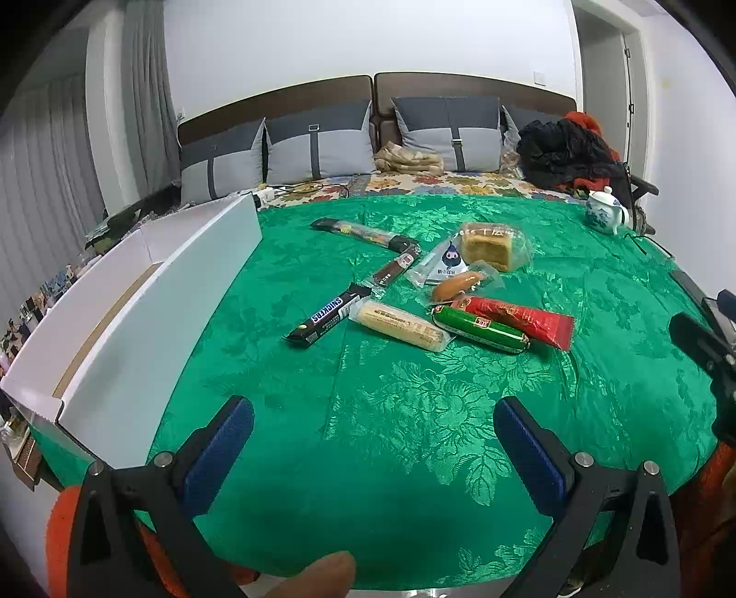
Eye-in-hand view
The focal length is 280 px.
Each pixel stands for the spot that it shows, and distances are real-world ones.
<question>Measure the straight-line distance from point (368, 77) to point (212, 483).</question>
<answer>1700 mm</answer>
<question>depth from camera for point (212, 483)</question>
<answer>67 mm</answer>
<question>Depth of point (375, 116) from the viewer?</question>
<answer>1245 mm</answer>
<question>Depth of point (351, 124) from the viewer?</question>
<answer>1180 mm</answer>
<question>Are the camera and point (227, 99) more than 2000 mm apart? Yes or no?</question>
<answer>no</answer>
